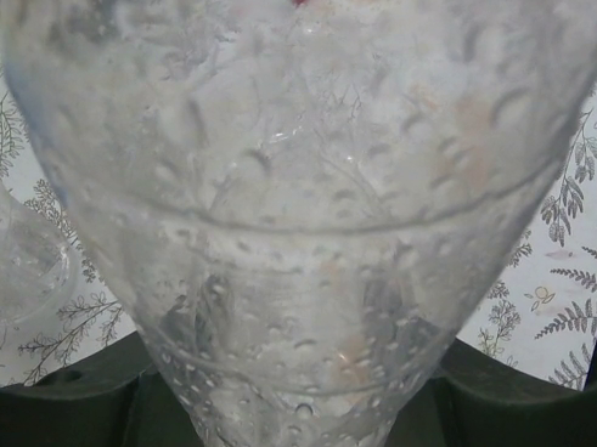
distance from camera to pixel (103, 362) (millimetres): 82
depth reading for pixel (78, 346) (millimetres): 258
pixel (91, 380) / pixel (585, 202) distance (millimetres): 321
